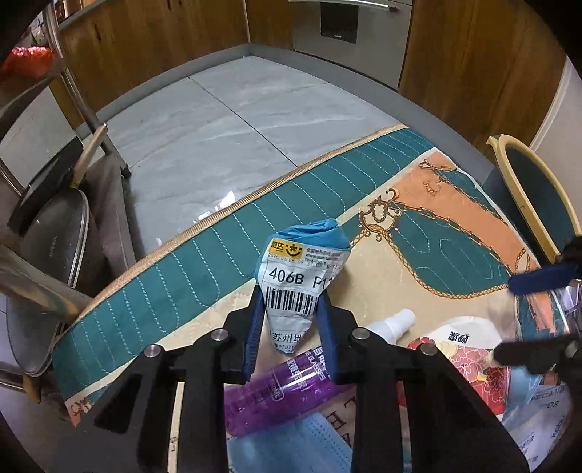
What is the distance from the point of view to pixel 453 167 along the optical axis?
187 mm

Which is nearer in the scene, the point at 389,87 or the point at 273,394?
the point at 273,394

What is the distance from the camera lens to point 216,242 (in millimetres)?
161

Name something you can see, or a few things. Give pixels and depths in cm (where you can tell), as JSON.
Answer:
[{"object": "crumpled parcel bag", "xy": [304, 280], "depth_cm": 10.9}, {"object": "quilted mat", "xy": [153, 309], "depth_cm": 13.7}, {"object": "purple bottle", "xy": [280, 386], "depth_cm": 9.3}, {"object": "blue face mask", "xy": [291, 446]}]

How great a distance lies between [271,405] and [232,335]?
4.7cm

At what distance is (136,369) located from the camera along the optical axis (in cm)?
5.2

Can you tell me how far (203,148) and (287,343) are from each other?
0.623 meters

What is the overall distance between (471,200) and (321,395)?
0.723ft

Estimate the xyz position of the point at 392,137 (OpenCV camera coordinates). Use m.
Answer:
(0.116, -0.113, 0.213)

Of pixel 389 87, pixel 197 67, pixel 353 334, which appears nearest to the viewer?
pixel 353 334

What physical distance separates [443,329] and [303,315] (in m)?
0.083

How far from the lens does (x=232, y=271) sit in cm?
15.1

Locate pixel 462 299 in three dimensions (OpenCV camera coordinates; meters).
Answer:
(0.136, 0.048, 0.131)

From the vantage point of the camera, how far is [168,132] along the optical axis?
0.663 metres

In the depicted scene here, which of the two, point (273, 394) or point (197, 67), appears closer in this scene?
point (273, 394)

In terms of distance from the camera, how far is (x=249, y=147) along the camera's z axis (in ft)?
1.872

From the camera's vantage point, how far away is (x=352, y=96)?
0.711 meters

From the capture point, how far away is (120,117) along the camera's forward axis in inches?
32.88
